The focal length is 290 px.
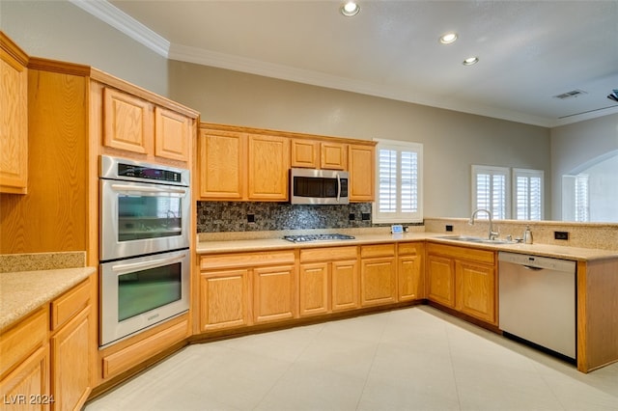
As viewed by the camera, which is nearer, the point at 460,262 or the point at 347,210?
the point at 460,262

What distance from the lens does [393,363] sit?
2381 mm

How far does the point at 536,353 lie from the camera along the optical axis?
254 centimetres

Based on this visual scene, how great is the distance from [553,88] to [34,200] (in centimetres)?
629

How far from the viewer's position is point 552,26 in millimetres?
2879

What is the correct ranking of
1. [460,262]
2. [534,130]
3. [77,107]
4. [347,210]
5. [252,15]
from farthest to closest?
[534,130]
[347,210]
[460,262]
[252,15]
[77,107]

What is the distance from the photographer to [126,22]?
8.90ft

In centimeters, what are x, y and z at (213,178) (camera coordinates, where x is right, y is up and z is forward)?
(-101, 29, 304)

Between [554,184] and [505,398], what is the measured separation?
226 inches

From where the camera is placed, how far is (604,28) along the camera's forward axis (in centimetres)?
292

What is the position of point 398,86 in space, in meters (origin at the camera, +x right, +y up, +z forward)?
(1.34, 1.79, 4.30)

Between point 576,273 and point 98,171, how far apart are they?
12.0 ft

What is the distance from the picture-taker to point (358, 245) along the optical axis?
337 centimetres

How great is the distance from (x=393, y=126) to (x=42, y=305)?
4350 mm

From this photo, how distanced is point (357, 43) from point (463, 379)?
10.9 feet

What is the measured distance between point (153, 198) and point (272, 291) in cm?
146

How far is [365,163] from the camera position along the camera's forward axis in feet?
12.5

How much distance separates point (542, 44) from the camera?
10.5 feet

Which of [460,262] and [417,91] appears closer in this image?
[460,262]

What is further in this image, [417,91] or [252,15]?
[417,91]

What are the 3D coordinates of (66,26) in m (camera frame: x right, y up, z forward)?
(-1.98, 1.46, 2.33)

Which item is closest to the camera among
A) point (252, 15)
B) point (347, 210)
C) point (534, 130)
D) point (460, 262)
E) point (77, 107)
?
point (77, 107)

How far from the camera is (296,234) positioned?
3.71 meters
